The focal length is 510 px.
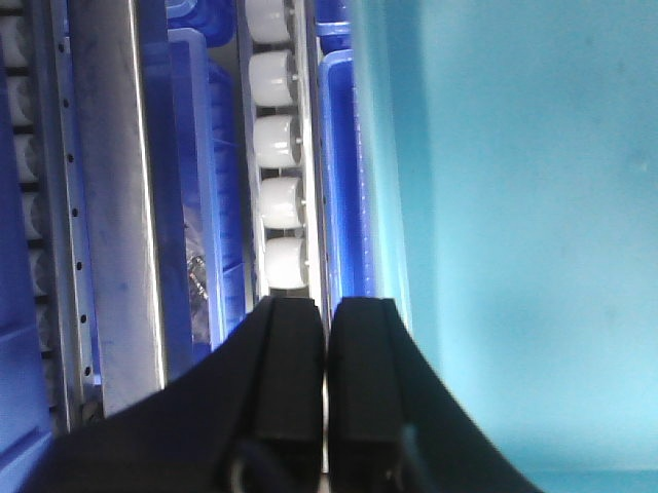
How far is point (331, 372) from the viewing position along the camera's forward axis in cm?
9.3

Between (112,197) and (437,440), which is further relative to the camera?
(112,197)

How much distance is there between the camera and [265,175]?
0.276m

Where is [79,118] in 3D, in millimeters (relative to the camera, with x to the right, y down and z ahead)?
(-123, -54, 264)

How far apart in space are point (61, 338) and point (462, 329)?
23.5 cm

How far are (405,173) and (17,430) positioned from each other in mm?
241

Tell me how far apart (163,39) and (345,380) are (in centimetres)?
25.1

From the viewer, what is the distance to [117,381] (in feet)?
0.885

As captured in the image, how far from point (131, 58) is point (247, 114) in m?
0.064

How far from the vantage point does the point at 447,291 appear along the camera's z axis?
0.231m

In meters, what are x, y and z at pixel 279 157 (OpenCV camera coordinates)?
(-0.020, -0.035, 0.267)

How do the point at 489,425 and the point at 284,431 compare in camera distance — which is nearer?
the point at 284,431

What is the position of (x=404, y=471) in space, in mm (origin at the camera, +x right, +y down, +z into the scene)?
(11, 31, 64)

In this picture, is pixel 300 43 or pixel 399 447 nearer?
pixel 399 447

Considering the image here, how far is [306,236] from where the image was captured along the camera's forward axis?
0.965ft

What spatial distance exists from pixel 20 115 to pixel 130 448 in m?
0.293

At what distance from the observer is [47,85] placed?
30.7 centimetres

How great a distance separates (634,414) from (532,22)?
7.17 inches

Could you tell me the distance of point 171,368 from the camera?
27.4 centimetres

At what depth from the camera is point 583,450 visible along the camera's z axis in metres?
0.237

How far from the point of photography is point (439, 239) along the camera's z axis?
9.04 inches
